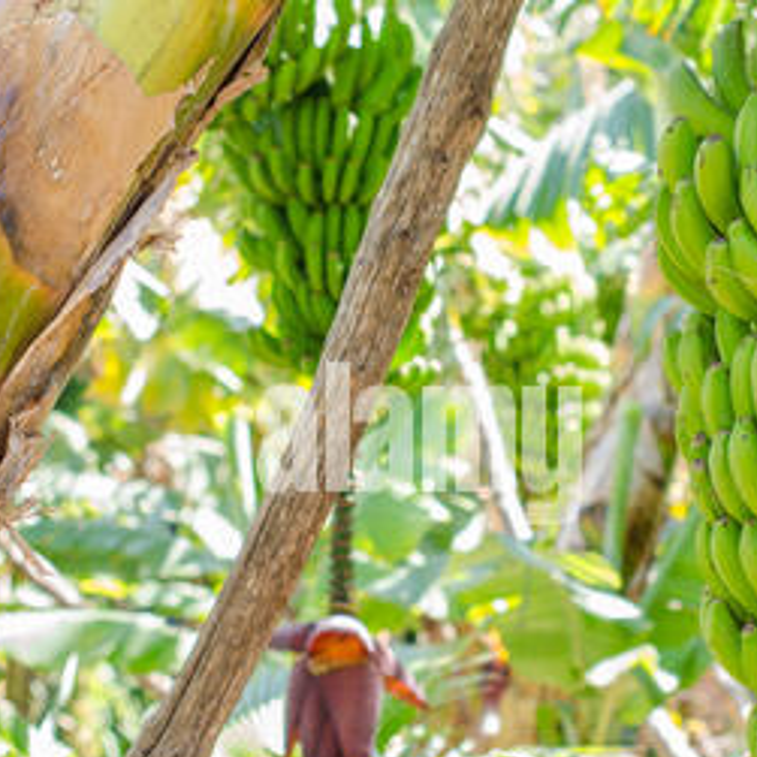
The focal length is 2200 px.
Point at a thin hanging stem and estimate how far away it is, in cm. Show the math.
Pixel: (342, 556)
Edge pixels: (339, 613), (351, 478)
Size in pixels = sqrt((351 - 339)^2 + (613 - 478)^2) = 136 px
True size: about 18.5 cm
Distance = focal length * true size / size in pixels = 2200 * 18.5 / 136 = 299.3 cm
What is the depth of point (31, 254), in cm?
190.2
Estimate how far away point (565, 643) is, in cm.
335.0
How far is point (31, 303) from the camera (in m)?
1.911
